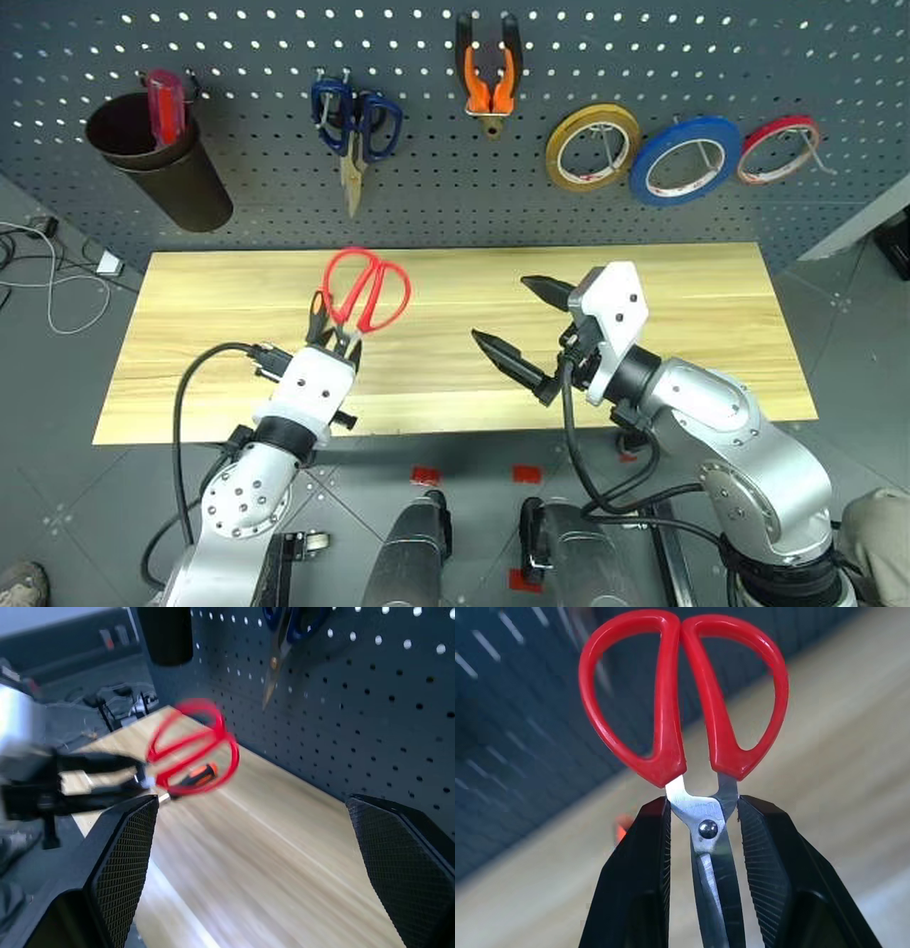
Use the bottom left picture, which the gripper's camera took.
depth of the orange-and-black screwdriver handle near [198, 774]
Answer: 43.3 centimetres
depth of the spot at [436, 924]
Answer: 6.2 centimetres
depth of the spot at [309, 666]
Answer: 31.0 centimetres
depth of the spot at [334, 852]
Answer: 32.5 centimetres
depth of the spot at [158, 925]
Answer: 29.0 centimetres
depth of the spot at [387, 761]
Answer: 29.6 centimetres
